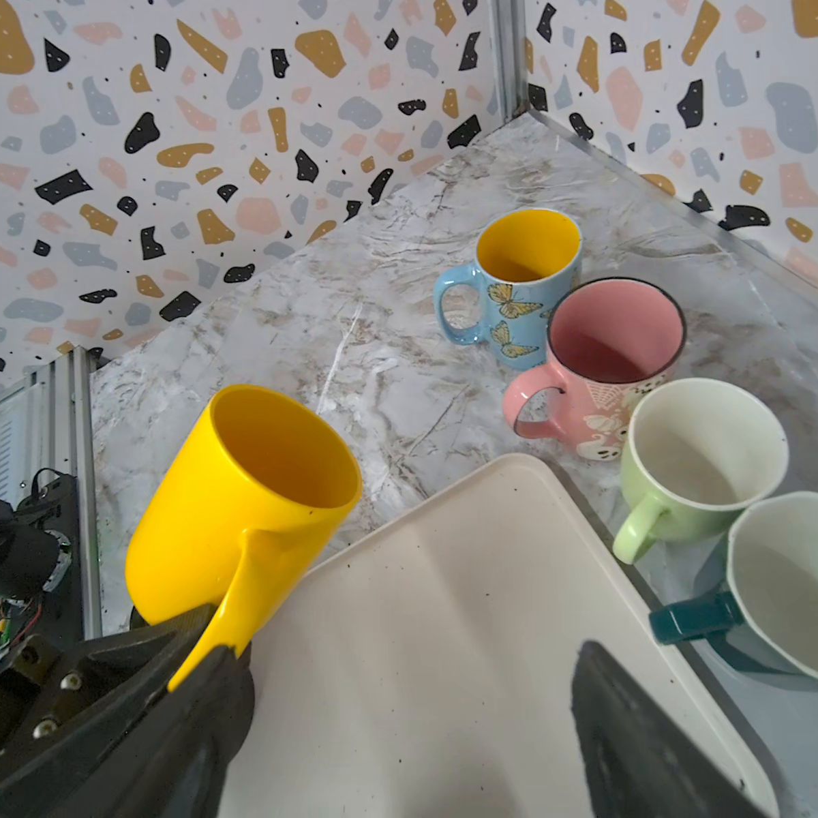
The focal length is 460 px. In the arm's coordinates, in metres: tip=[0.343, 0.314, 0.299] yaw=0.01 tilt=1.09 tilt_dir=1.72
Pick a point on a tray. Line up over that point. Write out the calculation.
Tray: pixel (418, 649)
Going straight down, the gripper lands at: (499, 720)
Error right in the picture ≈ -0.057 m
Error up in the picture ≈ 0.043 m
Picture right, in the arm's axes = (cos(yaw), sin(yaw)) = (cos(0.01), sin(0.01)) = (1.000, 0.010)
Picture up, in the arm's axes = (-sin(yaw), cos(yaw)) = (-0.010, 1.000)
Move = error right * picture right + error up * picture up = -0.057 * (1.000, 0.010) + 0.043 * (-0.010, 1.000) = (-0.057, 0.042) m
New position = tip + move = (0.343, 0.314) + (-0.057, 0.042) = (0.286, 0.356) m
Distance to move = sqrt((-0.057)^2 + 0.042^2) = 0.071 m
Already lined up (within 0.02 m)? 0.071 >= 0.02, so no
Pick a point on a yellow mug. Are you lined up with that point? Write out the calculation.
Yellow mug: pixel (260, 489)
Going straight down, the gripper lands at: (499, 720)
Error right in the picture ≈ -0.062 m
Error up in the picture ≈ 0.059 m
Picture right, in the arm's axes = (cos(yaw), sin(yaw)) = (cos(0.01), sin(0.01)) = (1.000, 0.010)
Picture up, in the arm's axes = (-sin(yaw), cos(yaw)) = (-0.010, 1.000)
Move = error right * picture right + error up * picture up = -0.062 * (1.000, 0.010) + 0.059 * (-0.010, 1.000) = (-0.063, 0.058) m
New position = tip + move = (0.343, 0.314) + (-0.063, 0.058) = (0.280, 0.372) m
Distance to move = sqrt((-0.063)^2 + 0.058^2) = 0.086 m
Lined up (within 0.02 m)? 0.086 >= 0.02, so no
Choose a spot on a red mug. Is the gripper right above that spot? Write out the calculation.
Red mug: pixel (614, 322)
Going straight down, the gripper lands at: (499, 720)
Error right in the picture ≈ 0.121 m
Error up in the picture ≈ 0.234 m
Picture right, in the arm's axes = (cos(yaw), sin(yaw)) = (cos(0.01), sin(0.01)) = (1.000, 0.010)
Picture up, in the arm's axes = (-sin(yaw), cos(yaw)) = (-0.010, 1.000)
Move = error right * picture right + error up * picture up = 0.121 * (1.000, 0.010) + 0.234 * (-0.010, 1.000) = (0.119, 0.235) m
New position = tip + move = (0.343, 0.314) + (0.119, 0.235) = (0.462, 0.549) m
Distance to move = sqrt(0.119^2 + 0.235^2) = 0.263 m
Lined up (within 0.02 m)? 0.263 >= 0.02, so no
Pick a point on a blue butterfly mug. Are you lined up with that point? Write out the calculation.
Blue butterfly mug: pixel (532, 257)
Going straight down, the gripper lands at: (499, 720)
Error right in the picture ≈ 0.075 m
Error up in the picture ≈ 0.328 m
Picture right, in the arm's axes = (cos(yaw), sin(yaw)) = (cos(0.01), sin(0.01)) = (1.000, 0.010)
Picture up, in the arm's axes = (-sin(yaw), cos(yaw)) = (-0.010, 1.000)
Move = error right * picture right + error up * picture up = 0.075 * (1.000, 0.010) + 0.328 * (-0.010, 1.000) = (0.072, 0.329) m
New position = tip + move = (0.343, 0.314) + (0.072, 0.329) = (0.415, 0.643) m
Distance to move = sqrt(0.072^2 + 0.329^2) = 0.337 m
Lined up (within 0.02 m)? 0.337 >= 0.02, so no
